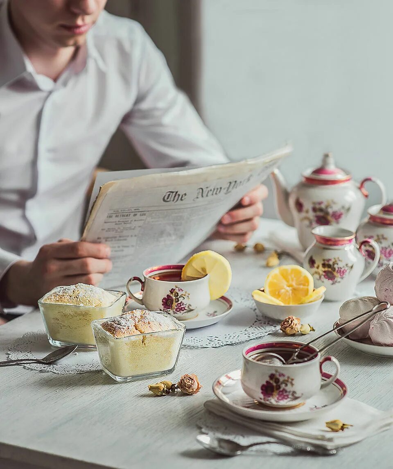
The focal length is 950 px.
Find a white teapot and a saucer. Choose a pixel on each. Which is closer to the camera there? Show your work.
White teapot: at (322, 200), depth ~ 159.3 cm
Saucer: at (276, 414), depth ~ 103.8 cm
Comparison: 103.8 < 159.3
Closer: saucer
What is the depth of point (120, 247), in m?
1.46
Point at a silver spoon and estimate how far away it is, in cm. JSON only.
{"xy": [241, 448], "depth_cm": 101.7}
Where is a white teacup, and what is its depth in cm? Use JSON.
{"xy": [283, 375], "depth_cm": 104.4}
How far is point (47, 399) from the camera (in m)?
1.12
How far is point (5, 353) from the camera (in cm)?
124.4
